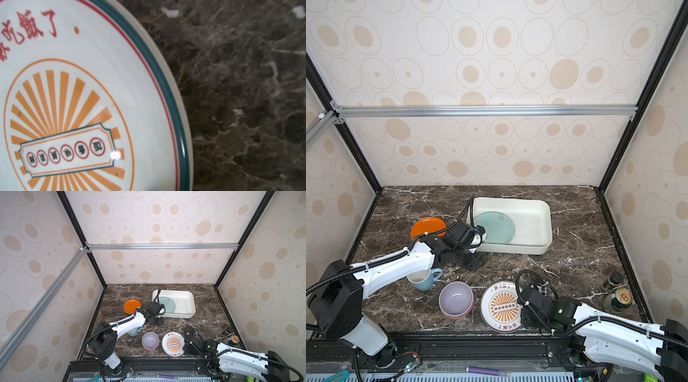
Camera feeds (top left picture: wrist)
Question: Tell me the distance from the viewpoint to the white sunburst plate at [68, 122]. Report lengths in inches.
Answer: About 4 inches.

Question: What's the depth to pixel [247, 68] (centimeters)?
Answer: About 8 centimeters.

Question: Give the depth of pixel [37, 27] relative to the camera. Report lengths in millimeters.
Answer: About 107 millimeters.

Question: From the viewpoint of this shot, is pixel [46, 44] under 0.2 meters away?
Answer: Yep.

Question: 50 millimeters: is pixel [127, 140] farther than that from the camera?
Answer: Yep.

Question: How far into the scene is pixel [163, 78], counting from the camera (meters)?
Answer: About 0.08 meters.

